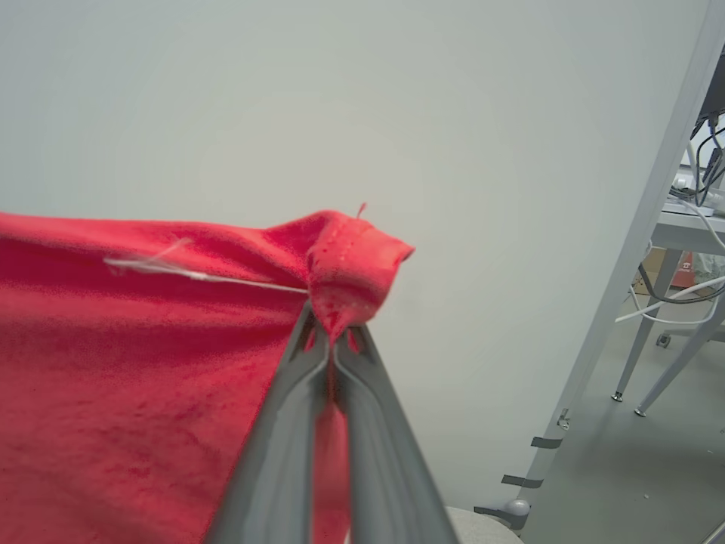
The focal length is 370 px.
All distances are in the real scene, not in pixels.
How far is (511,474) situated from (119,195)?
0.81 meters

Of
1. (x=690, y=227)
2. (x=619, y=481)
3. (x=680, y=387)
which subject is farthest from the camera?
(x=680, y=387)

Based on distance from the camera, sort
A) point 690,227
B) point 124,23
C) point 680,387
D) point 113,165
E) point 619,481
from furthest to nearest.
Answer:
point 680,387 > point 619,481 > point 690,227 > point 113,165 > point 124,23

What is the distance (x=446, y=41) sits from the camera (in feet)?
1.48

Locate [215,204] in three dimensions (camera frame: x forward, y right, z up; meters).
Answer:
(0.540, -0.225, 0.103)

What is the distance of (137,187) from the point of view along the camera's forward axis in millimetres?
539

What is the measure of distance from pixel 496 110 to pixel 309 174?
0.25 meters

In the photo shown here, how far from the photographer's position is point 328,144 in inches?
19.70

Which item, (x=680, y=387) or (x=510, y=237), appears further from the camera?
(x=680, y=387)

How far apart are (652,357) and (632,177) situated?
1.81m

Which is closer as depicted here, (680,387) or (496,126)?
(496,126)

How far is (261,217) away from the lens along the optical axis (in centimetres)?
54.2

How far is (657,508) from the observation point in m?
1.19

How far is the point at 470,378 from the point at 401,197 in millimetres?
309

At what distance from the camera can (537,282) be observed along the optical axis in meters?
0.55

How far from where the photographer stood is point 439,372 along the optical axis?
61.0 centimetres

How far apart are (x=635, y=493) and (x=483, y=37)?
145.1 centimetres

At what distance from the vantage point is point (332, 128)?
1.617 ft

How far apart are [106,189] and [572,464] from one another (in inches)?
60.59

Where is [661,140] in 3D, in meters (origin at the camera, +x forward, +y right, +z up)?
(0.469, 0.354, 0.156)

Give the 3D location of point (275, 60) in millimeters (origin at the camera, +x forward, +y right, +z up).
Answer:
(468, -114, 276)

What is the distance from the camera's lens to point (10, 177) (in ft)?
1.80

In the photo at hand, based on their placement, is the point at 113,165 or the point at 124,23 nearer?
the point at 124,23
